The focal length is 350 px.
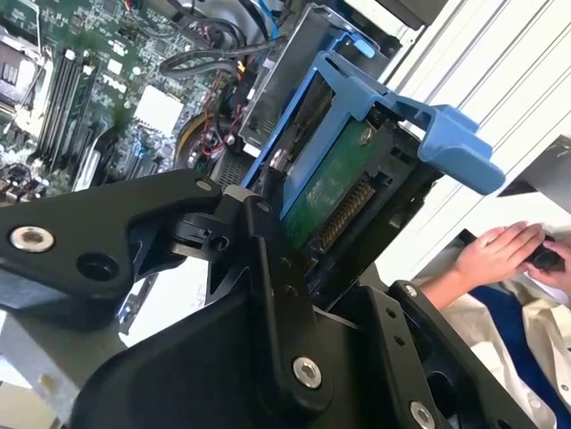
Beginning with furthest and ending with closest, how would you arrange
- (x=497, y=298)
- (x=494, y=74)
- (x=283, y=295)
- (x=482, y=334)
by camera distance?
(x=497, y=298) > (x=482, y=334) > (x=494, y=74) > (x=283, y=295)

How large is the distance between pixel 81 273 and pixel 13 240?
12 mm

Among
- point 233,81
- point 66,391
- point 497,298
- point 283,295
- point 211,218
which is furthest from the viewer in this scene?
point 497,298

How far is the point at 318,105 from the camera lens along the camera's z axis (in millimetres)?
159

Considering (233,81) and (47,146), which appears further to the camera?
(47,146)

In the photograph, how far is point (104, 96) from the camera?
40.8 cm

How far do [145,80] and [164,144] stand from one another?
0.248ft

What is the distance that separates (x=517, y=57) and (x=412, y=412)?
1.528 feet

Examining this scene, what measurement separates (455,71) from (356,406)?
0.438 meters

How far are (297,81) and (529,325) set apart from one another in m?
0.840

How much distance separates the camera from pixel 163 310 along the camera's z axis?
0.588 meters

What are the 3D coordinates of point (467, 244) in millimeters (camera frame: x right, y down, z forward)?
(363, 62, 697)

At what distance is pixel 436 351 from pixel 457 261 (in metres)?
0.669

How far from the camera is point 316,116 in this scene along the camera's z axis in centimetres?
15.7

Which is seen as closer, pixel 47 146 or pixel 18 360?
pixel 18 360

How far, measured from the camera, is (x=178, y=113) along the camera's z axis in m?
0.412

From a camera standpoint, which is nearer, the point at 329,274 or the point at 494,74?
the point at 329,274

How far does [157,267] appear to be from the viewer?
0.102 m

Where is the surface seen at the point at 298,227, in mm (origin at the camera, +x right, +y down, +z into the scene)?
(5, 5, 122)

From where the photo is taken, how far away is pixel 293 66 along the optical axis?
266 mm

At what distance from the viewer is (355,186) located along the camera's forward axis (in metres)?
0.104

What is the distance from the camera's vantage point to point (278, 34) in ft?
0.931

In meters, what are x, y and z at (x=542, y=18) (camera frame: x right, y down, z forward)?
(0.280, -0.211, 0.380)
